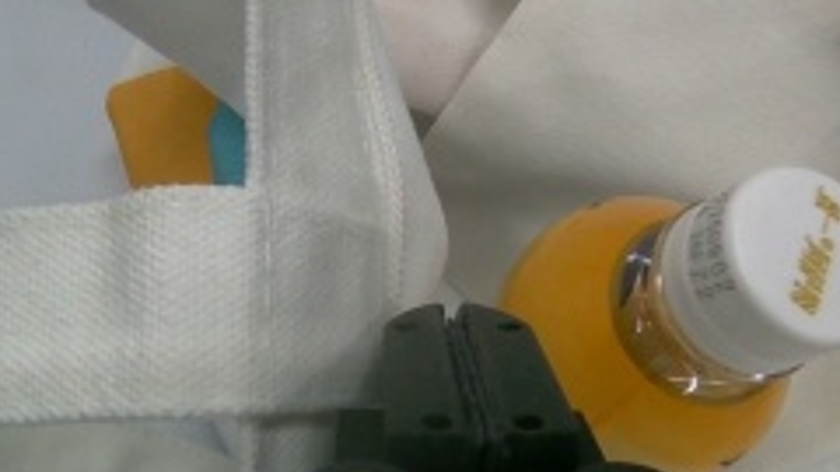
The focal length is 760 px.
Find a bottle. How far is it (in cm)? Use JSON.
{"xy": [680, 298], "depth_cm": 12.2}
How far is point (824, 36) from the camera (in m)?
0.194
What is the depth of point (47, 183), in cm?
26.2
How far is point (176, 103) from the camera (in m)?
0.232
